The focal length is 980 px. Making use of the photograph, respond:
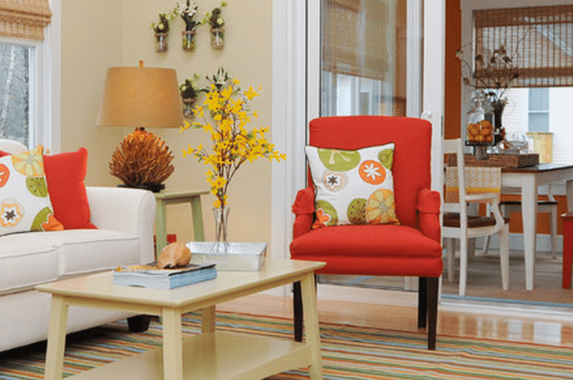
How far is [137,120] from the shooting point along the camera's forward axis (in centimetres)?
523

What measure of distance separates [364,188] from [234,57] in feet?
5.00

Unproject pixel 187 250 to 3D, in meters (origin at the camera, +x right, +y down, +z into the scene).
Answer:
(-0.33, 0.20, 3.24)

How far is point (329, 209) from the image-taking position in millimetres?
4650

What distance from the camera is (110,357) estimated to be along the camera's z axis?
402 centimetres

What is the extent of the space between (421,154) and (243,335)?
1573mm

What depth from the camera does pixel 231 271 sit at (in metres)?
3.42

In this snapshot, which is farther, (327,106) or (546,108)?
(546,108)

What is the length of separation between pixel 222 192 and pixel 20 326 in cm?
100

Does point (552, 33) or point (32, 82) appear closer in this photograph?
point (32, 82)

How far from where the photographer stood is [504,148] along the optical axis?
7533 mm

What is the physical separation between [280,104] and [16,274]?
2318mm

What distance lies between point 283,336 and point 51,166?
1307mm

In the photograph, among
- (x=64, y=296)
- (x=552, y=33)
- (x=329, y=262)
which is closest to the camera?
(x=64, y=296)

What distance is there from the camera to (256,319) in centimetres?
483

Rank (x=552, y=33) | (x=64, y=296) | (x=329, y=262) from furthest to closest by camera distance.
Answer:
(x=552, y=33)
(x=329, y=262)
(x=64, y=296)

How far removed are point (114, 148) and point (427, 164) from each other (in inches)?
85.4

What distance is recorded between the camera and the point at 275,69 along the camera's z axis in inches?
222

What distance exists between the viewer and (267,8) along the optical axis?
18.6 ft

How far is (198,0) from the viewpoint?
5.89m

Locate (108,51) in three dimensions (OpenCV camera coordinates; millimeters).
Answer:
(-1107, -862, 6005)

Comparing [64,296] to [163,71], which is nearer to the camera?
[64,296]

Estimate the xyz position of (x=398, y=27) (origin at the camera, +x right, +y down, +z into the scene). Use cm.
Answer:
(61, -89, 539)
